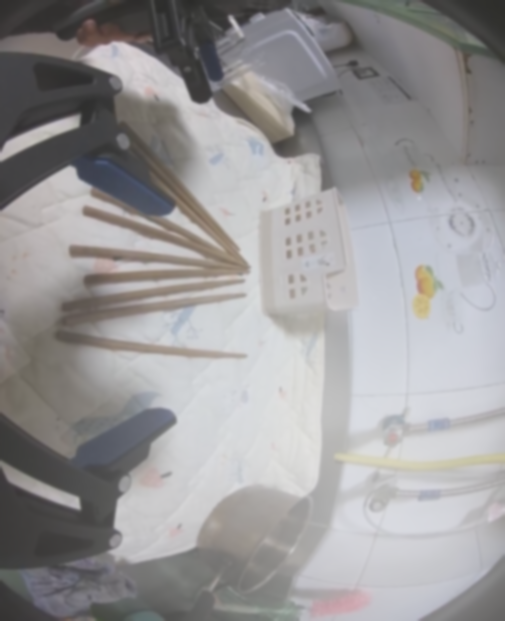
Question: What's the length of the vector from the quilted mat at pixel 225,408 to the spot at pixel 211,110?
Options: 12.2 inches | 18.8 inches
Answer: 18.8 inches

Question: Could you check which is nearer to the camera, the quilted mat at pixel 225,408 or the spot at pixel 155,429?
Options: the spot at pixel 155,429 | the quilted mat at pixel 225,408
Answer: the spot at pixel 155,429

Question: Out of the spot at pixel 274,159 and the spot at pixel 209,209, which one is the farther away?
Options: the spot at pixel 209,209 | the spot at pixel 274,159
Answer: the spot at pixel 274,159

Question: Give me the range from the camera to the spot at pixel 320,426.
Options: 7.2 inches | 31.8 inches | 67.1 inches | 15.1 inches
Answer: 15.1 inches

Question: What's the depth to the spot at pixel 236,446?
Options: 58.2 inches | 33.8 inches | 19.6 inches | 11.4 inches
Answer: 11.4 inches

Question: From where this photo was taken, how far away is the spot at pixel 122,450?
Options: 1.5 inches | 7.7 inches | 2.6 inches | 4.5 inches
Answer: 2.6 inches

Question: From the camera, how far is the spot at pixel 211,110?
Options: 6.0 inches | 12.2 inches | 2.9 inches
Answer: 12.2 inches

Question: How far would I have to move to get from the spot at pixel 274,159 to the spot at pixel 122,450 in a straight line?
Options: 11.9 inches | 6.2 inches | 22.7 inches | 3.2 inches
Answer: 22.7 inches

